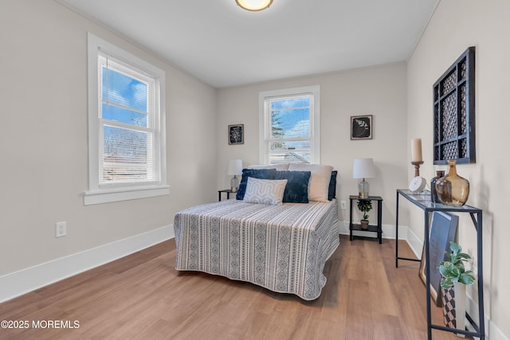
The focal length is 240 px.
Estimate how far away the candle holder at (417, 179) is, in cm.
205.1
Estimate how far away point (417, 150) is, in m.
2.219
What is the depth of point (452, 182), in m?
1.512
